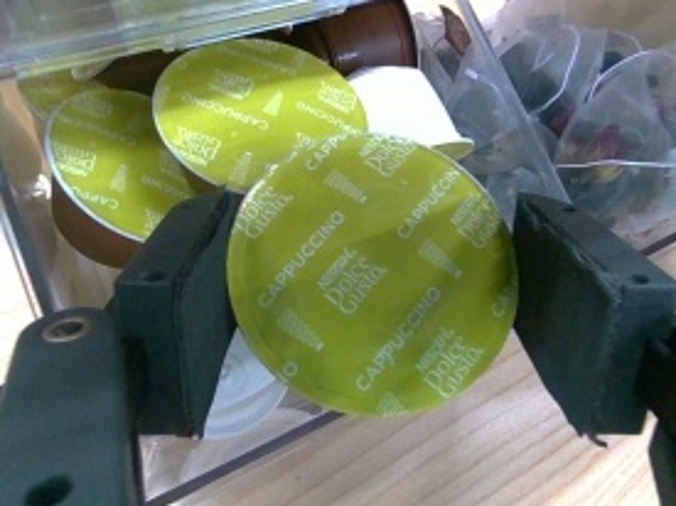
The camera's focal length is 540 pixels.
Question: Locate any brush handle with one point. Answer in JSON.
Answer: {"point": null}

